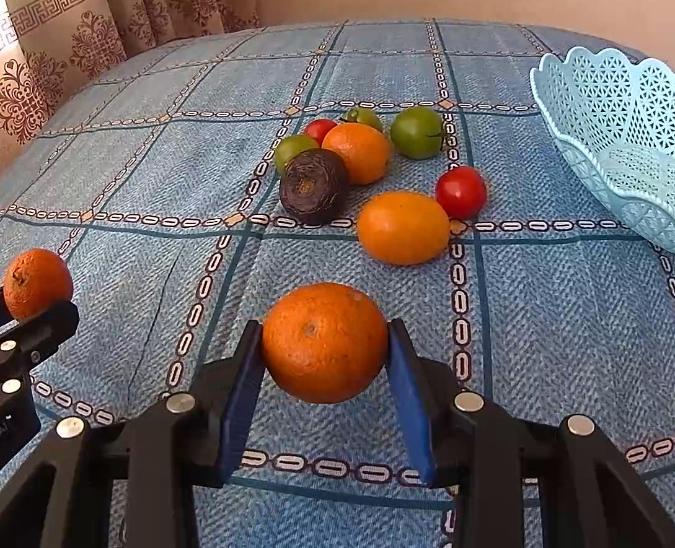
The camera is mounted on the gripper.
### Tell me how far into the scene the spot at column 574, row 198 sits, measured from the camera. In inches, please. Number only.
7.7

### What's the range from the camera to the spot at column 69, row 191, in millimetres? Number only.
261

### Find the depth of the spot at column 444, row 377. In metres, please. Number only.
0.090

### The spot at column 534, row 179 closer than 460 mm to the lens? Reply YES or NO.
YES.

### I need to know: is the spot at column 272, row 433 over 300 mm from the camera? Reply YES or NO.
NO.

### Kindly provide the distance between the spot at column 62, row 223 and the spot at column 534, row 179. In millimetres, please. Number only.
336

